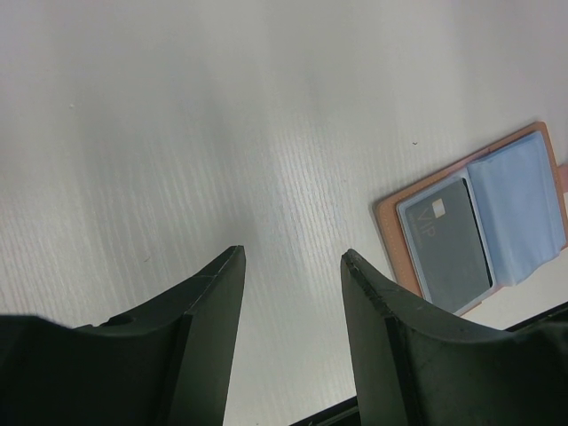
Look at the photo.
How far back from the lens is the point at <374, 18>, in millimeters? 208 mm from the camera.
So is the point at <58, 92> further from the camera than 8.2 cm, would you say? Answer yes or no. yes
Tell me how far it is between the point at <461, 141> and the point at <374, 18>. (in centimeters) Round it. roughly 10 cm
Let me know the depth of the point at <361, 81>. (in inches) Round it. I'd estimate 8 in.
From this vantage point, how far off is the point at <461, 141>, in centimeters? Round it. Looks like 24 cm.
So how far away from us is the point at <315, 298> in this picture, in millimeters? Looks like 213 mm.
